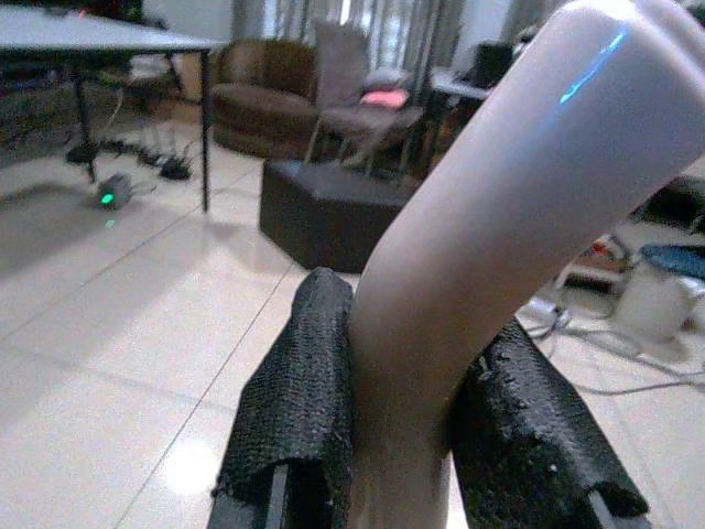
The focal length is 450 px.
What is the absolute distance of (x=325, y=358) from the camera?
0.064m

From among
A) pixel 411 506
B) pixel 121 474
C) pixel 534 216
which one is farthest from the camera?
pixel 121 474

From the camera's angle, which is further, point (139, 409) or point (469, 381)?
point (139, 409)

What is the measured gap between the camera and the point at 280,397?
0.057 m

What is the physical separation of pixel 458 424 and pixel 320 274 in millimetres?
49

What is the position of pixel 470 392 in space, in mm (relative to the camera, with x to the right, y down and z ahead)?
(17, 20, 67)

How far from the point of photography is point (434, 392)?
0.068 meters

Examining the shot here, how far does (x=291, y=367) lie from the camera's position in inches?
2.42

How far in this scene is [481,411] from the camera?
0.206ft

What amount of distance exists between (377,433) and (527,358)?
2.7 cm

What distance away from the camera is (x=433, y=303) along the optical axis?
0.063 metres

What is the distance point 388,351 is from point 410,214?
0.021m

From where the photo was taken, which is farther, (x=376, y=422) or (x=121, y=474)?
(x=121, y=474)

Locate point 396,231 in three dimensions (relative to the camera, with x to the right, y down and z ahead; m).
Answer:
(0.006, -0.004, 0.069)

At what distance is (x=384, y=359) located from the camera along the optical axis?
6.8cm

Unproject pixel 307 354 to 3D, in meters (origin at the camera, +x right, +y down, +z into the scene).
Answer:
(-0.007, 0.013, 0.064)

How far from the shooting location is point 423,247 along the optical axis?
2.50 inches

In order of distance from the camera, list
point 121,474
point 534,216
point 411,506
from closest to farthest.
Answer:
1. point 534,216
2. point 411,506
3. point 121,474

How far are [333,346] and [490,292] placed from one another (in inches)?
0.95

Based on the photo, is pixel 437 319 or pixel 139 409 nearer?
pixel 437 319

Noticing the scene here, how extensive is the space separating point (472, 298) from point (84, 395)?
1.052 metres

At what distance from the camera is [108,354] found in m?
1.011
